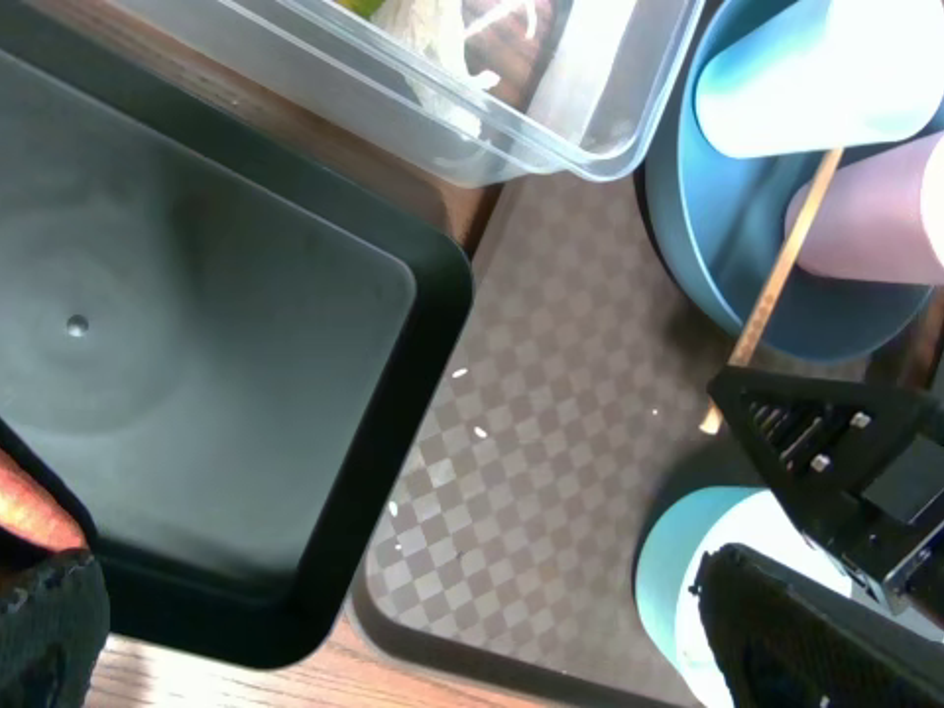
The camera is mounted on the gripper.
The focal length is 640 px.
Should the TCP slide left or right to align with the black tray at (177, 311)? left
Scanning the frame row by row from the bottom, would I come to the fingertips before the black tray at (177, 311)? yes
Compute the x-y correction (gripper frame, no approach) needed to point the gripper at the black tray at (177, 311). left by 9.0 cm, then down by 2.7 cm
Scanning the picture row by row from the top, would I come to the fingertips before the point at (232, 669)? yes
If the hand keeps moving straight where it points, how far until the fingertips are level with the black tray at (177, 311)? around 17.2 cm
